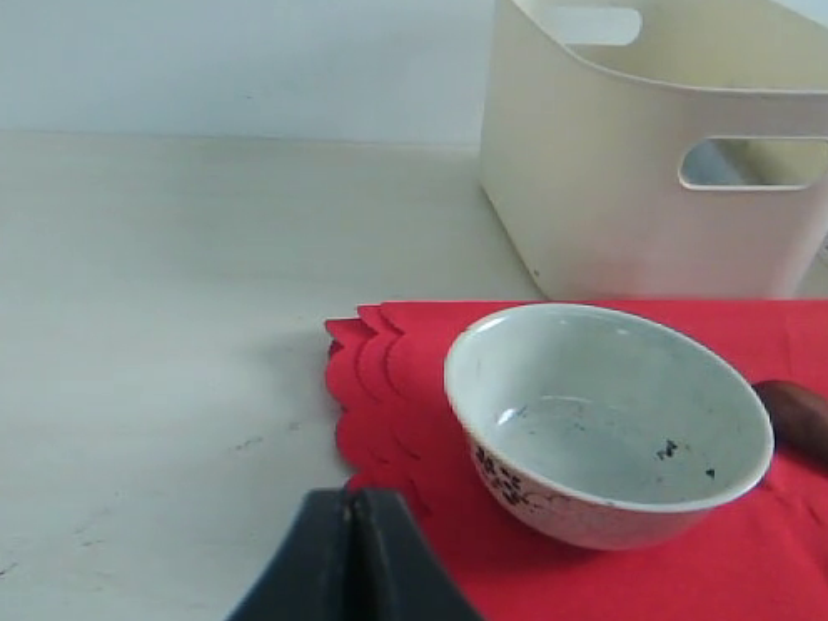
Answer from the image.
Quick one: lateral offset from the jaws to the dark wooden spoon at [812, 426]? [centimetres] Roughly is fine. Digits only. Positive means left. -20
Distance the end effector must still advance to draw even with the dark wooden spoon at [812, 426]? [centimetres] Roughly is fine. Digits only. 22
